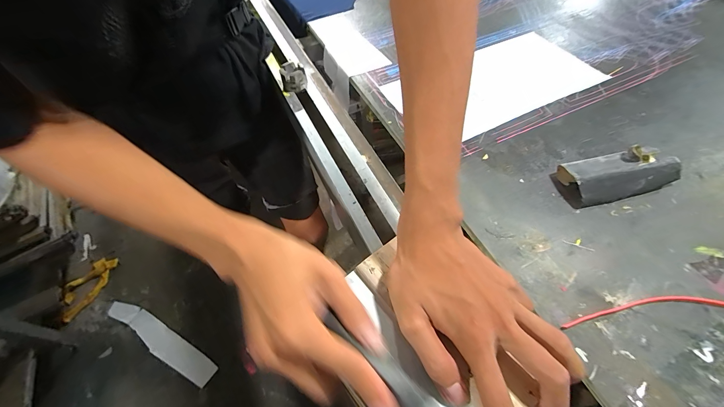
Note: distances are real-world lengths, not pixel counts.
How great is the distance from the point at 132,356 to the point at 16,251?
0.465 meters

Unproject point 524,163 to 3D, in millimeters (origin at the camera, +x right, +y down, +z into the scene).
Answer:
(213, -52, 399)

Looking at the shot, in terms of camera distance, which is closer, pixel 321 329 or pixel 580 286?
pixel 321 329

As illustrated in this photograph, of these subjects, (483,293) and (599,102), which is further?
(599,102)

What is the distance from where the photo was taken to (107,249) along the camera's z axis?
1.219 metres

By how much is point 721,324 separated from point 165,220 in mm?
521

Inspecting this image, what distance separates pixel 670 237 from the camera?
1.110 feet

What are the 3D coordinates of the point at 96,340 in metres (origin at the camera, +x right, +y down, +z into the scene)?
(-0.931, 0.481, 1.066)

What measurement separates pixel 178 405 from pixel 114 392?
0.219 meters

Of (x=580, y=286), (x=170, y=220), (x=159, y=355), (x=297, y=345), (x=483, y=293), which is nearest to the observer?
(x=297, y=345)

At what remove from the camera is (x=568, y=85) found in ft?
1.816

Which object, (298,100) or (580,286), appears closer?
(580,286)

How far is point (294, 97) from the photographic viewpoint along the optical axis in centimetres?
44.5

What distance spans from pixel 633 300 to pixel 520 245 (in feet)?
0.366

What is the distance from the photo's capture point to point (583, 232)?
1.133 feet

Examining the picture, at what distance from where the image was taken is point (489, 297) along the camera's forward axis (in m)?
0.228

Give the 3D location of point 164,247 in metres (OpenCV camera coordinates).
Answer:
(-0.781, 0.176, 1.203)

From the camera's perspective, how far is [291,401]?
36.16 inches

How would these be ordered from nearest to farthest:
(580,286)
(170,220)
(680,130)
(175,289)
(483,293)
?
(483,293) < (170,220) < (580,286) < (680,130) < (175,289)

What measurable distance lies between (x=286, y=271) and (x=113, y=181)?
18.1cm

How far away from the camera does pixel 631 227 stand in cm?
34.9

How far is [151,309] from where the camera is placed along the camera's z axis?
1078mm

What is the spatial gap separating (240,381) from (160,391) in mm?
241
